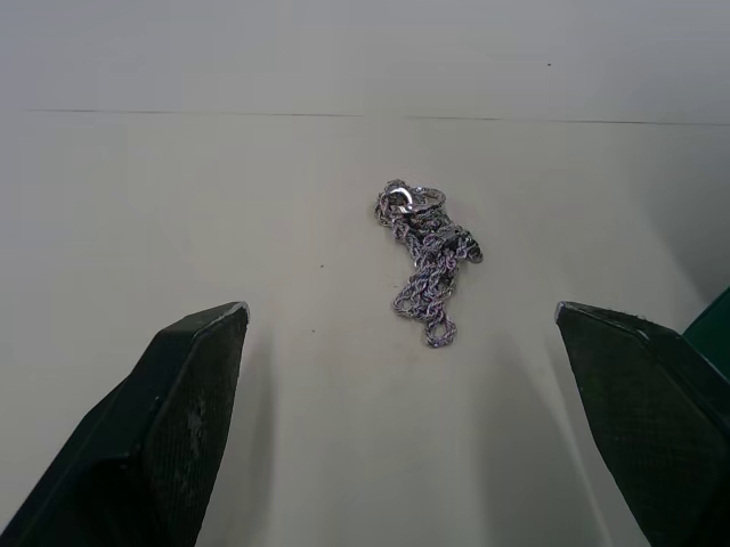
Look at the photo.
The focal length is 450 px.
Operator: For my depth test, please say which of the spot at pixel (367, 309) and the spot at pixel (658, 468) is the farther object. Answer in a sentence.
Robot: Of the spot at pixel (367, 309) and the spot at pixel (658, 468), the more remote from the camera is the spot at pixel (367, 309).
Operator: I'd like the distance from the camera to the spot at pixel (361, 528). Answer in a sentence.
Robot: In this image, the depth of the spot at pixel (361, 528) is roughly 9.2cm.
Operator: What is the depth value of the spot at pixel (492, 431)? Answer in a sentence.
Robot: The spot at pixel (492, 431) has a depth from the camera of 10.7cm.
Operator: Tell me if the spot at pixel (395, 296) is beyond 20cm from the camera. True or false?
Robot: False
Operator: Estimate the camera's range to the spot at pixel (529, 364). Answer in a sentence.
Robot: The camera's distance to the spot at pixel (529, 364) comes out to 11.9cm.
Operator: Need depth of the spot at pixel (261, 253) from the camera. Answer in a sentence.
Robot: Along the camera's viewing axis, the spot at pixel (261, 253) is 14.4cm out.
